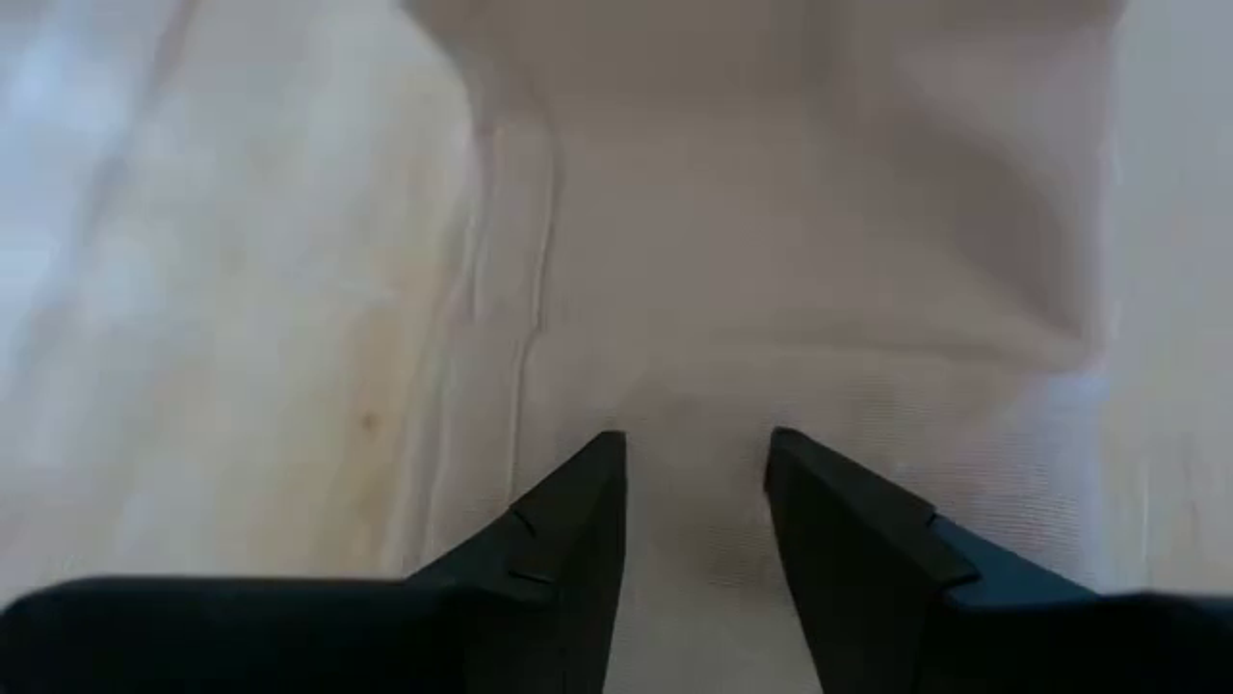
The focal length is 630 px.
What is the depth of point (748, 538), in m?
0.111
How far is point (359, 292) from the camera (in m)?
0.139
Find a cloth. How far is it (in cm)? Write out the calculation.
Pixel: (781, 241)
Edges: (448, 336), (1099, 351)
Size in pixels = sqrt((1099 - 448)^2 + (351 - 336)^2) = 651 px
True size: about 12.6 cm
Distance from the camera = focal length * true size / size in pixels = 630 * 12.6 / 651 = 12.2 cm
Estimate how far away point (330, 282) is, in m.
0.140
